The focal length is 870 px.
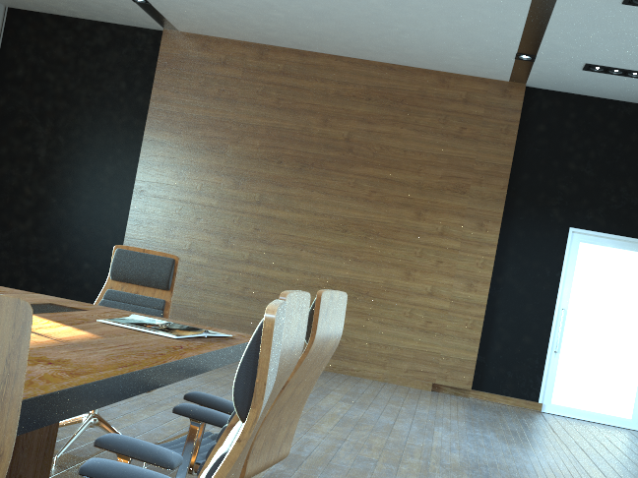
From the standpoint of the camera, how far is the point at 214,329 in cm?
434

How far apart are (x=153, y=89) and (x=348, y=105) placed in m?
2.41

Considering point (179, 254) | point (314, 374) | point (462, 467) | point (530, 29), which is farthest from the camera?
point (179, 254)

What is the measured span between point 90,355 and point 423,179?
7763 millimetres

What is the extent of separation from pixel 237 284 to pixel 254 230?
2.23 feet

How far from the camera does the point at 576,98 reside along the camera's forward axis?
10094 mm

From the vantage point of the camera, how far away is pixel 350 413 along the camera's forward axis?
7.47 meters

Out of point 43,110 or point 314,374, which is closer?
point 314,374

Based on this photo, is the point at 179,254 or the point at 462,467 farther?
the point at 179,254

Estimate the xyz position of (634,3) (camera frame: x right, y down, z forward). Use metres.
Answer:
(2.51, -1.87, 6.88)

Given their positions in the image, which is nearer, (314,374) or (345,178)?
(314,374)

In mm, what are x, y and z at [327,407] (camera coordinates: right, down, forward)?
(74, 1471, 7565)

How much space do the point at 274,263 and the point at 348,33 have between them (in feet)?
9.24

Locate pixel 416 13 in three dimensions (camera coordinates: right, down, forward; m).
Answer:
(0.93, -2.13, 8.24)

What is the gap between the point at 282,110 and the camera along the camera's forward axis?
10.5m

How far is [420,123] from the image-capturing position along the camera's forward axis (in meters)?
10.2

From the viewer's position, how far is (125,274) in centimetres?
497

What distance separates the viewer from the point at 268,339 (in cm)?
148

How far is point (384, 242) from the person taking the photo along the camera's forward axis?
1024 cm

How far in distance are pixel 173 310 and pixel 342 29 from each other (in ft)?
12.8

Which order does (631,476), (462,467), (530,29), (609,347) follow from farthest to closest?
(609,347), (530,29), (631,476), (462,467)

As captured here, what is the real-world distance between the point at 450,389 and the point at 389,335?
949 millimetres

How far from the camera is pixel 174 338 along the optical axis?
365 centimetres
